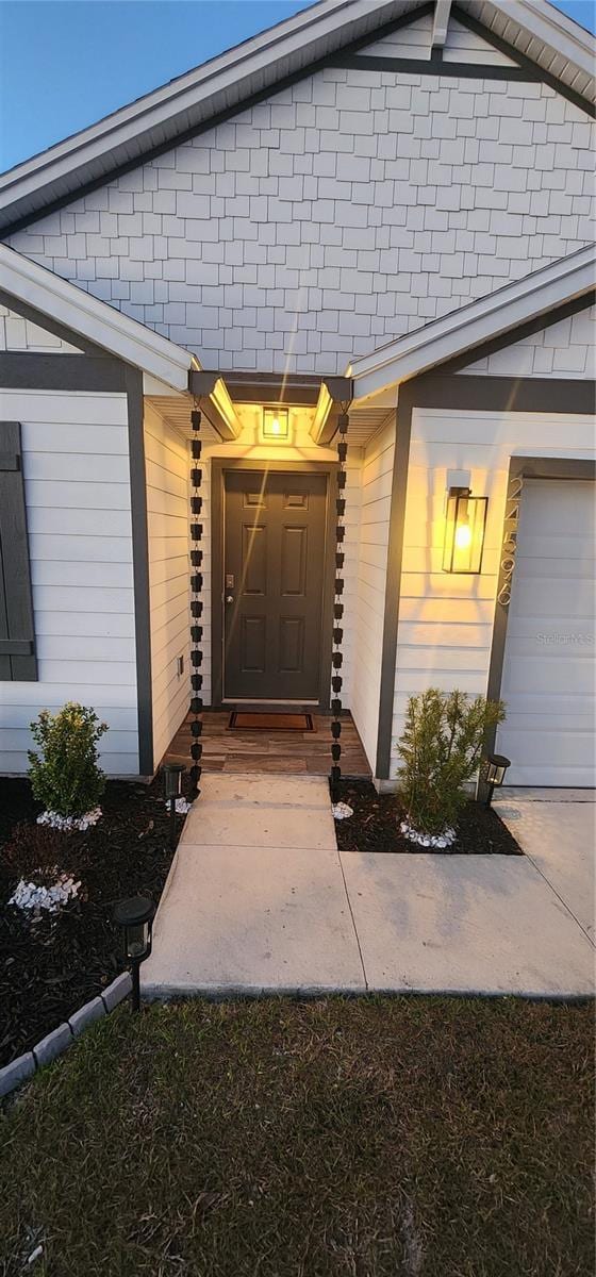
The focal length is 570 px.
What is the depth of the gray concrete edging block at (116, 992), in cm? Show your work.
Edges: (127, 971), (107, 1014)
True size ≈ 17.9 cm
Apparent size = √((127 − 107)² + (1014 − 971)²) = 47 px
Depth = focal length × true size ÷ apparent size = 570 × 17.9 ÷ 47 = 217.1 cm
